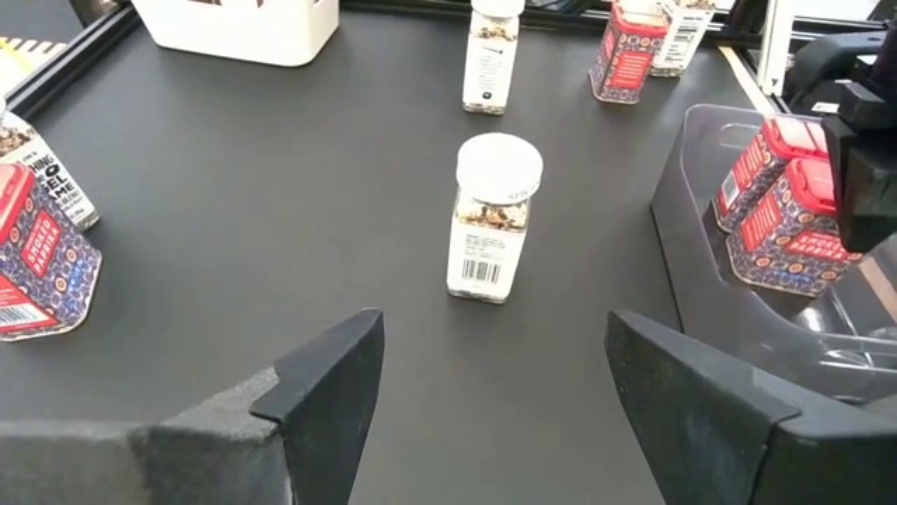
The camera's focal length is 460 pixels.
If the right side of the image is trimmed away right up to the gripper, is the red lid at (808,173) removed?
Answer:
yes
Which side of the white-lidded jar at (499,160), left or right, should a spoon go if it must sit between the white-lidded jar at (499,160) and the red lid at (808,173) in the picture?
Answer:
right
